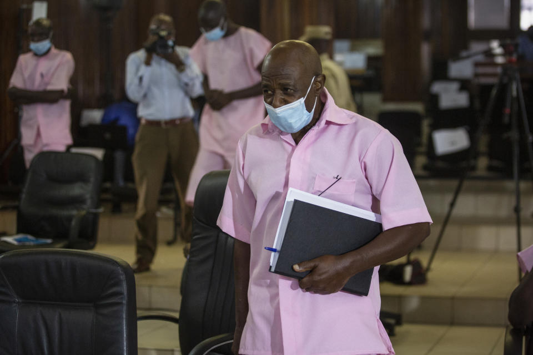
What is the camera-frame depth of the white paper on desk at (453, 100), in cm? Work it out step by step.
Edges: (438, 101), (469, 98)
True size parallel to the image plane ~ 29.9 cm
Size in the image = sqrt((469 - 438)**2 + (101 - 98)**2) = 31 px
Focal length ~ 1470 px
Depth = focal length * true size / size in the image = 1470 * 29.9 / 31 = 1417.8 cm
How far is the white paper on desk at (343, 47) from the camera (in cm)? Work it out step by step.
Edges: (333, 46), (351, 46)
True size parallel to the image plane ~ 24.9 cm
Size in the image = 351 - 333 = 18 px
Depth = focal length * true size / size in the image = 1470 * 24.9 / 18 = 2033.5 cm
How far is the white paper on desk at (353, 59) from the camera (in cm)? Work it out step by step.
Edges: (343, 61), (367, 61)
True size parallel to the image plane ~ 28.7 cm
Size in the image = 367 - 343 = 24 px
Depth = focal length * true size / size in the image = 1470 * 28.7 / 24 = 1757.9 cm
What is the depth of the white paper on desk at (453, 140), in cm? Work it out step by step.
Edges: (432, 144), (469, 138)
True size parallel to the image plane ~ 25.8 cm
Size in the image = sqrt((469 - 432)**2 + (144 - 138)**2) = 37 px
Depth = focal length * true size / size in the image = 1470 * 25.8 / 37 = 1025.0 cm
